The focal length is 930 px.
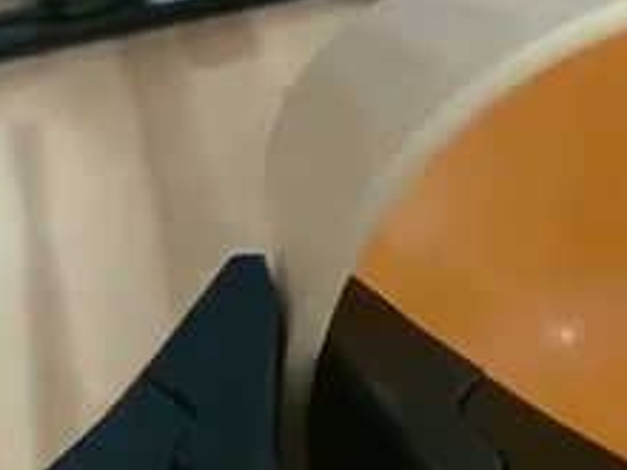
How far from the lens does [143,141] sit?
484mm

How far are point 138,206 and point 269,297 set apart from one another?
1.251ft

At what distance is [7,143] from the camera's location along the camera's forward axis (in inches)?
18.82

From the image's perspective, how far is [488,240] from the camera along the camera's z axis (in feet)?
0.50

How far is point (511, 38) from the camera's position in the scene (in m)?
0.09

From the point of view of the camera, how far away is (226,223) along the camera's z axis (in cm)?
46.6

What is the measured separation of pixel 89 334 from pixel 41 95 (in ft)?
0.47

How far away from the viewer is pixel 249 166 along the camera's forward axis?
0.48 meters

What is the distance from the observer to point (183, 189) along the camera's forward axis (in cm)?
47.4

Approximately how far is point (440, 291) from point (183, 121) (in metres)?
0.36

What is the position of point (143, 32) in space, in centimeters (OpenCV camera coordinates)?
(-9.7, -11.6, 51.7)

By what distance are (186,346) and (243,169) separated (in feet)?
1.32

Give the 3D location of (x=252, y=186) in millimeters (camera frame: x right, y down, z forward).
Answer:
(-32, -25, 476)

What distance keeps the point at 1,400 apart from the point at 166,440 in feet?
1.25

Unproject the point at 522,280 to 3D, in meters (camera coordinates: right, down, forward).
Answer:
(0.034, 0.007, 0.157)

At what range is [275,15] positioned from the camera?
1.734 feet

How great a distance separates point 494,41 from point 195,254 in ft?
1.23

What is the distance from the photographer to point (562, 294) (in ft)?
0.52
